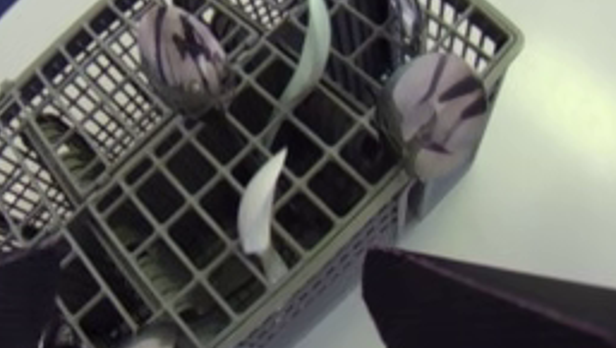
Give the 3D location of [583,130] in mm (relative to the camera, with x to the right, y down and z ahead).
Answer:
(160, -21, 284)

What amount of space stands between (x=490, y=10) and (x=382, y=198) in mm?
79

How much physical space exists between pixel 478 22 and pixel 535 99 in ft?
0.434

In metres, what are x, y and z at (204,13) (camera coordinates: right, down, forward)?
(-0.039, -0.063, 0.203)

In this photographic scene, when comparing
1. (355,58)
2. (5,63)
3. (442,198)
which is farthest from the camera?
(5,63)

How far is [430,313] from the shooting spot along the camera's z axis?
91mm

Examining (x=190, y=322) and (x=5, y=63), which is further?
(x=5, y=63)

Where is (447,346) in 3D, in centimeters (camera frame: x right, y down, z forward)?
(2.3, 2.8, 8.5)

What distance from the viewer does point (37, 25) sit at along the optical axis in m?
0.377

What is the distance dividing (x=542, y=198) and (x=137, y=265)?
21.2 cm

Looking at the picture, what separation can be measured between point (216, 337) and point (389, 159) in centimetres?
7.6

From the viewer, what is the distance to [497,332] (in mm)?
71

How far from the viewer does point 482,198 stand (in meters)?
0.282

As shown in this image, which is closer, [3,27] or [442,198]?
[442,198]

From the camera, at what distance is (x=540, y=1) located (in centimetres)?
31.5

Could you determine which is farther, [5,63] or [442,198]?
[5,63]

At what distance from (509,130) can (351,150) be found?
0.156m

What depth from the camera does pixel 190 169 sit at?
0.180m

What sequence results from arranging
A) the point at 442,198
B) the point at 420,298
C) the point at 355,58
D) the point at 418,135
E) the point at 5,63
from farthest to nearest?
1. the point at 5,63
2. the point at 442,198
3. the point at 355,58
4. the point at 418,135
5. the point at 420,298

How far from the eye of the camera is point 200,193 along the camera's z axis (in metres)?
0.172

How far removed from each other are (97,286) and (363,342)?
146 millimetres

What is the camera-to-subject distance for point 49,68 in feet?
0.673

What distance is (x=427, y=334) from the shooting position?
92 mm
